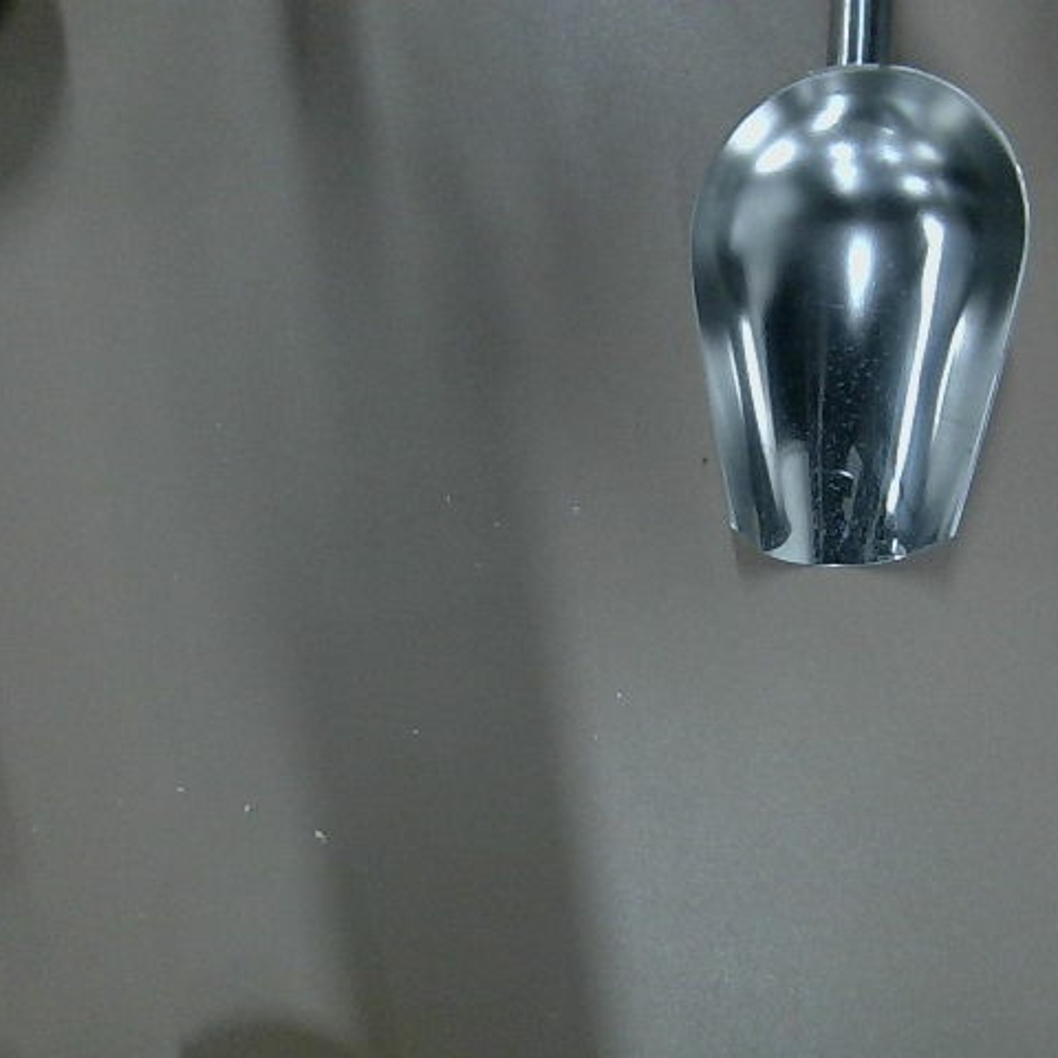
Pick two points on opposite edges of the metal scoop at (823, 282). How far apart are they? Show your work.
True span ≈ 9.3 cm
Endpoints: (695, 282), (1019, 282)
Apparent span = 1019 - 695 = 324 px
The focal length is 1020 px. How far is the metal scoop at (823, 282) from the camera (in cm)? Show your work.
Depth = focal length * true span / apparent span = 1020 * 9.3 / 324 = 29.3 cm
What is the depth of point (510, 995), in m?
0.344
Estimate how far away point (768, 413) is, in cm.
30.9
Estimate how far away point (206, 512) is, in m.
0.346
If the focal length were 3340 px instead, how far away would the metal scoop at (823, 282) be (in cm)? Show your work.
Depth = focal length * true span / apparent span = 3340 * 9.3 / 324 = 95.9 cm
